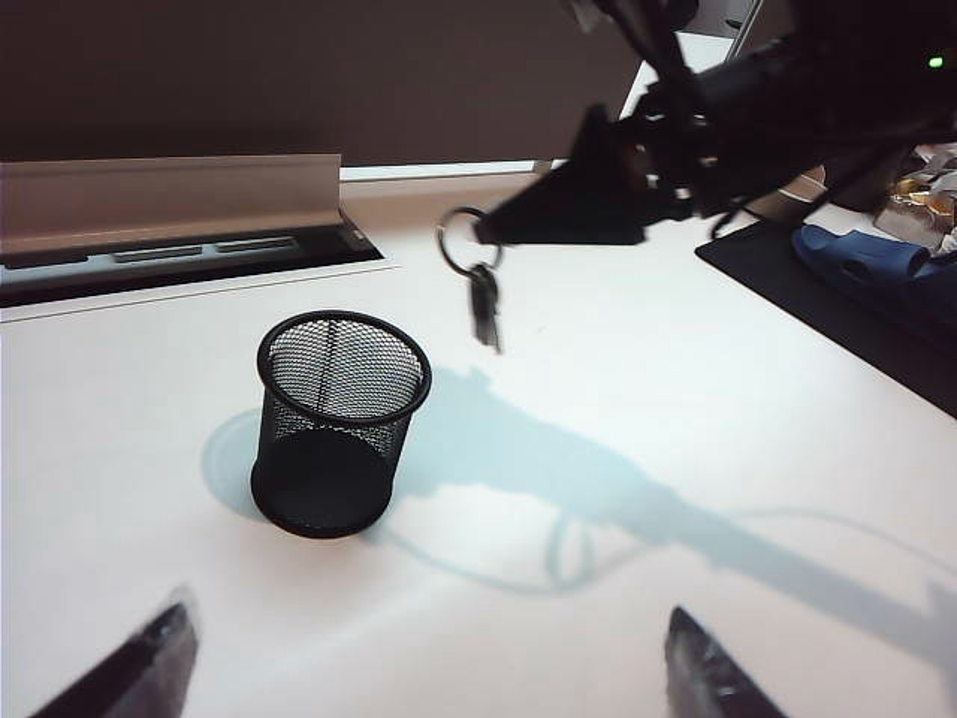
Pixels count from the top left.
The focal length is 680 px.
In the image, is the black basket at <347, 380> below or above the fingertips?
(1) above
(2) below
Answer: (1)
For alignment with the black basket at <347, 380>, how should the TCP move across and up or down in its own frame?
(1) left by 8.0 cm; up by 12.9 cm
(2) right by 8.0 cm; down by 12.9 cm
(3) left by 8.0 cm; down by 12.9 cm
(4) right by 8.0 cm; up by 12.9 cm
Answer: (3)
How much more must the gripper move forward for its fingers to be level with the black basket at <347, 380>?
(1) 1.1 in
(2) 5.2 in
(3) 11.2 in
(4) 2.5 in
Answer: (3)
